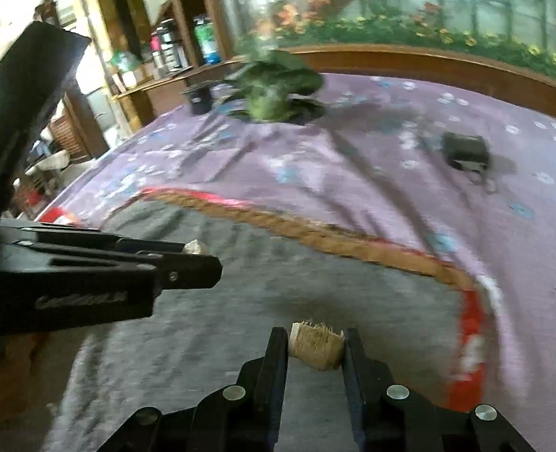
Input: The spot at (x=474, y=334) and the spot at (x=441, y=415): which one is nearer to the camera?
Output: the spot at (x=441, y=415)
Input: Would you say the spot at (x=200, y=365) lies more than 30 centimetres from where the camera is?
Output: no
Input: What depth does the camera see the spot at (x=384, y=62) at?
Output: 100.3 centimetres
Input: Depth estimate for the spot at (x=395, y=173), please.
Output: 26.9 centimetres
